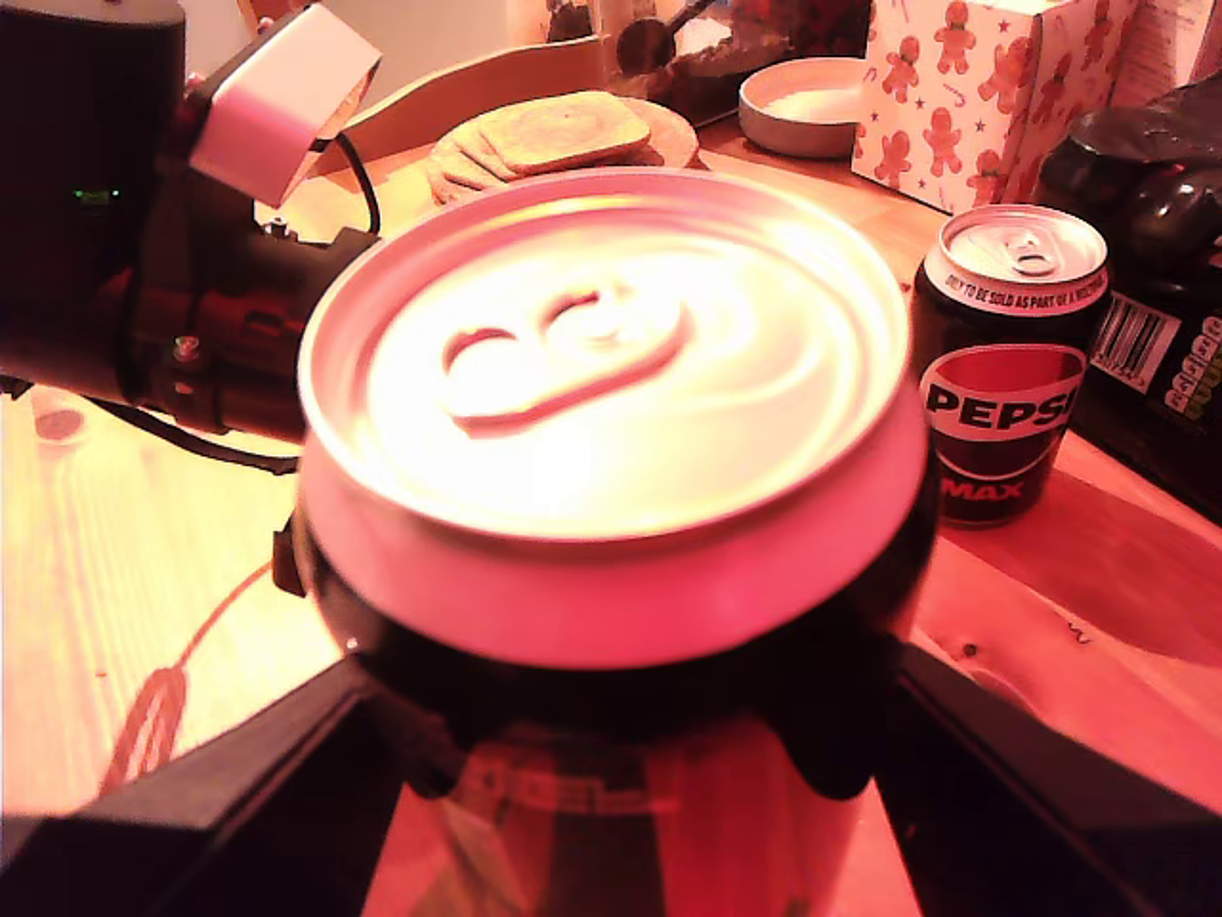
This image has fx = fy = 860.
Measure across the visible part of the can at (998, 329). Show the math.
Actual span ≈ 12.2 cm
Endpoints: (944, 518), (1035, 206)
Span in pixels = √((1035 - 944)² + (518 - 206)²) = 325 px
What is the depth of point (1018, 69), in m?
0.46
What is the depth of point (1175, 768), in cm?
27.6
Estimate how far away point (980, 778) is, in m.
0.09
